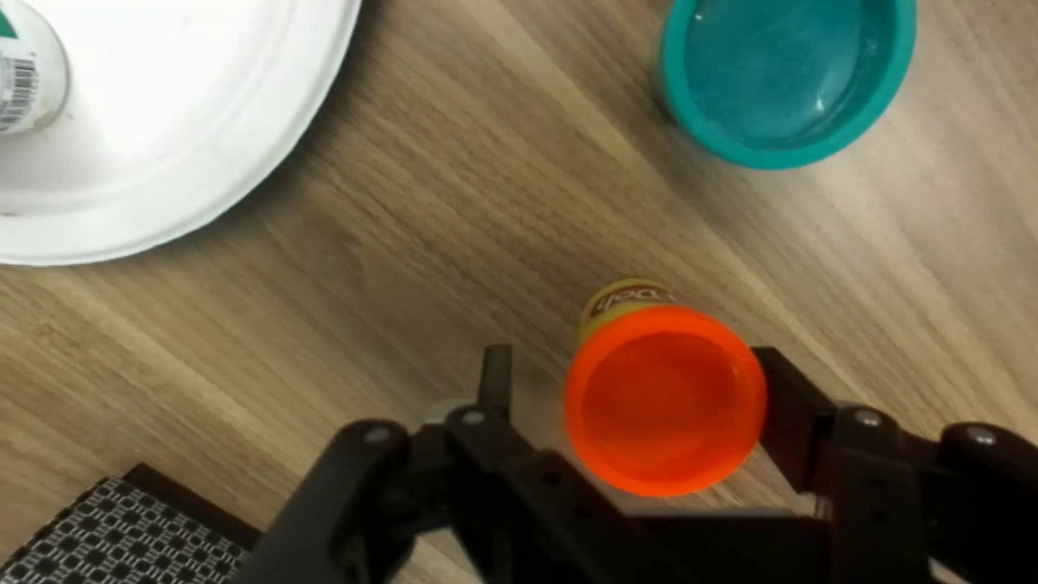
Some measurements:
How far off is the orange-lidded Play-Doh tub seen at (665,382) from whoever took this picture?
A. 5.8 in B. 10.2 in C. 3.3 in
A
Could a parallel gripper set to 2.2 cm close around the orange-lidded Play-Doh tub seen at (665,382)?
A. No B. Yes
A
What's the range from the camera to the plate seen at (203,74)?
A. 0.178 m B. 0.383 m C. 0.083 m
A
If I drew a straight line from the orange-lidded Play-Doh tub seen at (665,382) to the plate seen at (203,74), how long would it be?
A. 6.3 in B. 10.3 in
A
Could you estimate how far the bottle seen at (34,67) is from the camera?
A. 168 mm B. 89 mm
A
